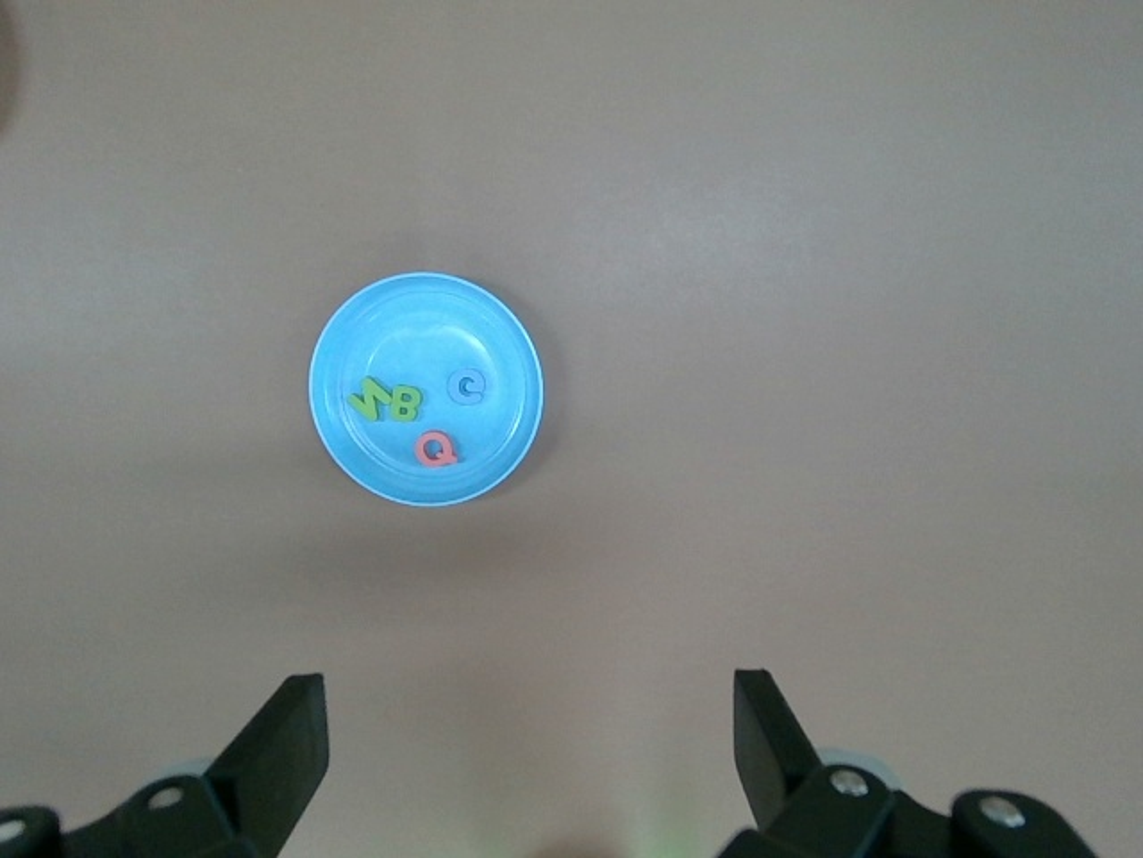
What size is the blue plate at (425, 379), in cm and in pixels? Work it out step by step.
True size ~ 19.5 cm
Opposite edges: (309, 389), (542, 389)
Apparent size = 542 - 309 = 233 px
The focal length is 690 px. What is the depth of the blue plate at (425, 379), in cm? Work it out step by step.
Depth = focal length * true size / apparent size = 690 * 19.5 / 233 = 57.7 cm
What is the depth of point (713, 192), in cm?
58.1
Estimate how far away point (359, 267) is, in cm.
59.3
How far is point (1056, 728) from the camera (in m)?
0.65
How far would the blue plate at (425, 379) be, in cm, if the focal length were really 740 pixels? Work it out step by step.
Depth = focal length * true size / apparent size = 740 * 19.5 / 233 = 61.9 cm
